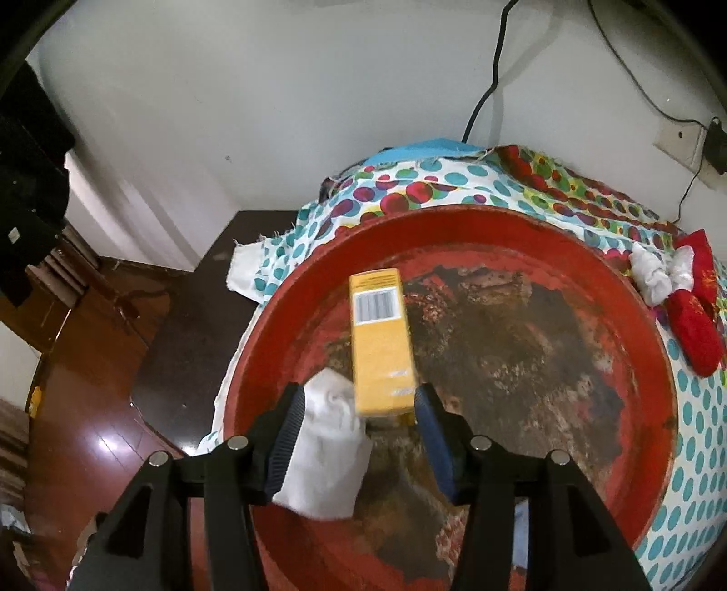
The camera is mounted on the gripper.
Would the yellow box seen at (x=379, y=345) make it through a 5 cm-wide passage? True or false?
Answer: true
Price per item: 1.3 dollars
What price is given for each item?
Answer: The price given is 1.3 dollars per item.
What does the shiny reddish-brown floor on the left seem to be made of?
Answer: It seems to be made of polished wood.
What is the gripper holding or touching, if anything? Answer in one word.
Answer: Box
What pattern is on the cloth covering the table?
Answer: Colourful polka dots
